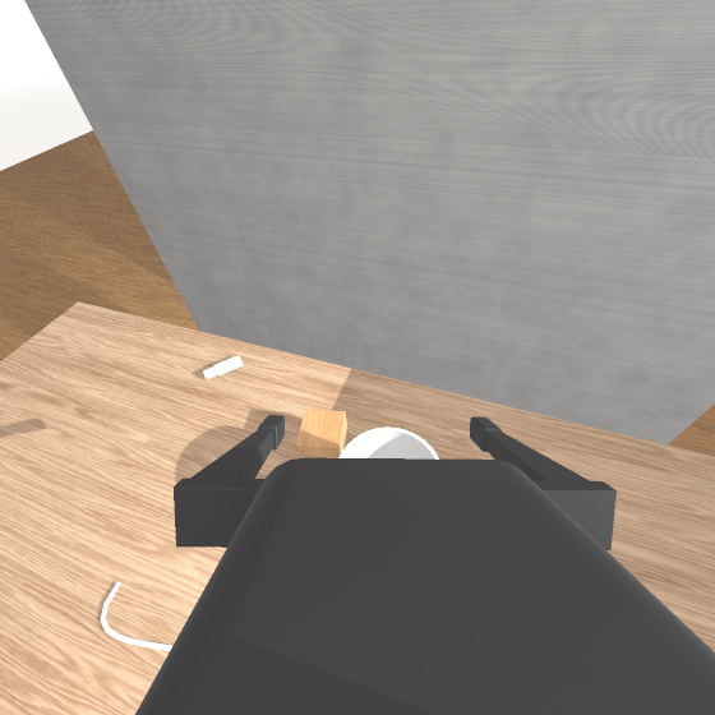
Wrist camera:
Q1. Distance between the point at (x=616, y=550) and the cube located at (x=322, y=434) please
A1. 28.4 cm

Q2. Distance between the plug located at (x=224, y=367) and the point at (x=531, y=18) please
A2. 48.7 cm

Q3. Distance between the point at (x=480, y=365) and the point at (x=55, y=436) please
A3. 63.6 cm

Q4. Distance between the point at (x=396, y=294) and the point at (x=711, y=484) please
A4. 44.8 cm

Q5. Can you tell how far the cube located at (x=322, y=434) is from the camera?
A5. 37.6 cm

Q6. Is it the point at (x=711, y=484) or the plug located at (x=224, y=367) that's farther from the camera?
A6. the plug located at (x=224, y=367)

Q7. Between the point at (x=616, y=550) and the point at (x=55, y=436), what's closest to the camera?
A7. the point at (x=616, y=550)

